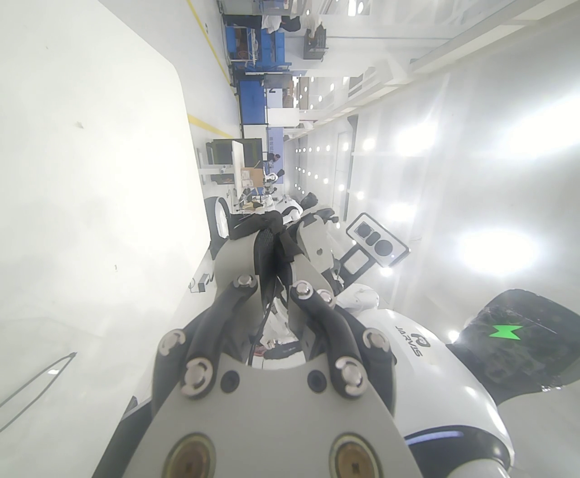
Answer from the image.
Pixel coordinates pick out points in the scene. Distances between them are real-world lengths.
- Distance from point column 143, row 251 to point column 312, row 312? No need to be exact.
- about 42 cm
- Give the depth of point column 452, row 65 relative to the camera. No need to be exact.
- about 375 cm
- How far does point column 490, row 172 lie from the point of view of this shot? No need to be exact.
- about 324 cm
